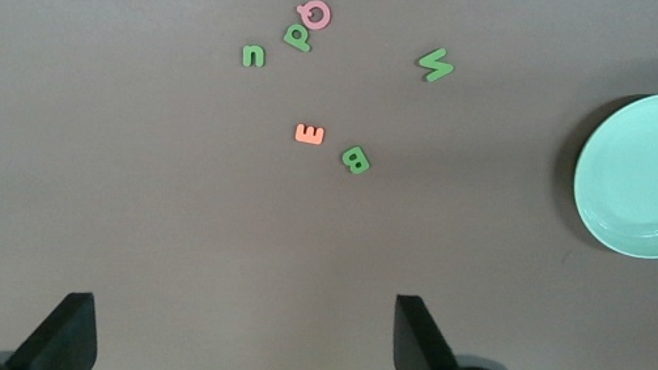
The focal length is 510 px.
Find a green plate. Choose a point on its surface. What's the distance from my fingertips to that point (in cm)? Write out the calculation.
Where the fingertips would meet: pixel (244, 323), depth ≈ 16.4 cm
Green plate: pixel (639, 177), depth ≈ 60.2 cm
Ahead = object depth - fingertip depth = 60.2 - 16.4 = 43.8 cm
Right of the fingertips ≈ 44.5 cm
Down from the fingertips ≈ -0.8 cm
Straight-line distance = sqrt(ahead^2 + right^2 + down^2) = sqrt(43.8^2 + 44.5^2 + (-0.8)^2) = 62.4 cm
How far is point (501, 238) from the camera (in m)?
0.630
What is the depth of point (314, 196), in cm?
63.0
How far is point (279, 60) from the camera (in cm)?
59.7
